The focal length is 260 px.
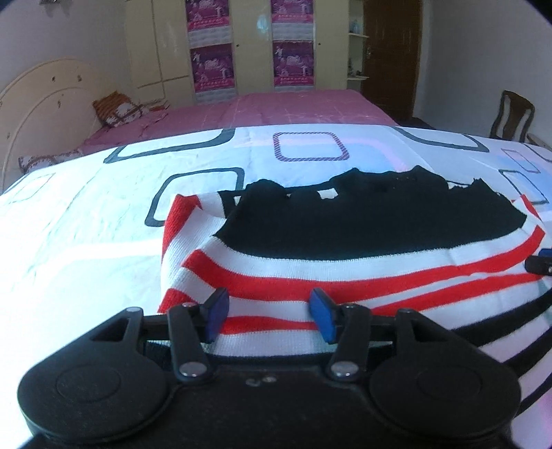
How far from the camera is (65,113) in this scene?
987mm

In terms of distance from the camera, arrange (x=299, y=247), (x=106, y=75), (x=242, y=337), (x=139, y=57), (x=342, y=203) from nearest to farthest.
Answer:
1. (x=242, y=337)
2. (x=299, y=247)
3. (x=342, y=203)
4. (x=106, y=75)
5. (x=139, y=57)

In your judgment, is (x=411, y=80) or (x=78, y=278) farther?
(x=411, y=80)

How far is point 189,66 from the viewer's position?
1.917m

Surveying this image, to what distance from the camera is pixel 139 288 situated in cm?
18.7

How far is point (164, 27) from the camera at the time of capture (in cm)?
159.2

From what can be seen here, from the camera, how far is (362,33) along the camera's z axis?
2.051 m

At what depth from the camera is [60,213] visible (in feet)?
0.895

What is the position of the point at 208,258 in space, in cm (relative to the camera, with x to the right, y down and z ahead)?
(-4.2, 1.7, 17.2)

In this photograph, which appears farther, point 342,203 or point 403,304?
point 342,203

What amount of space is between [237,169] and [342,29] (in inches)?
97.36

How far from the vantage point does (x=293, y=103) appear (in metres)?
1.417

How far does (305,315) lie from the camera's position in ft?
0.475

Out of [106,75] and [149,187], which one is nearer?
[149,187]

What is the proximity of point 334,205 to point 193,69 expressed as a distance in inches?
94.23

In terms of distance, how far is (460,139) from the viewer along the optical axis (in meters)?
0.435

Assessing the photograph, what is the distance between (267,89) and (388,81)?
1.636 meters

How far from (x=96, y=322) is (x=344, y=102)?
1.692 metres

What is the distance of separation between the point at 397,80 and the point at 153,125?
287.8 centimetres

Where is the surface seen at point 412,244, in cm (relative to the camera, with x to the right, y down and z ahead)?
(11.5, 0.8, 18.5)

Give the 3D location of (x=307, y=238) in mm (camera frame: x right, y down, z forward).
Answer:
(29, 4, 199)

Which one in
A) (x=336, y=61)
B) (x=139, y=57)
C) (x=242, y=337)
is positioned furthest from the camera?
(x=336, y=61)

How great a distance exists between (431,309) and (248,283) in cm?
12.2
